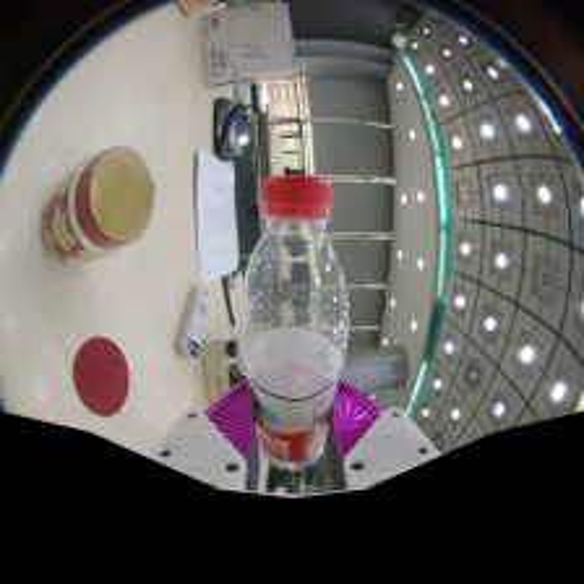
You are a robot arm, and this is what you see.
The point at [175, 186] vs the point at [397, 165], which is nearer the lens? The point at [175, 186].
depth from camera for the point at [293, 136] Roughly 4.00 m.
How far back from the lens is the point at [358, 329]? Roughly 6.26 m.
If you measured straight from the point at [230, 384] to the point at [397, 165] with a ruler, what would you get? Roughly 5.20 m.
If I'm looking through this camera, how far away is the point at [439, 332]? Roughly 3.04 m.
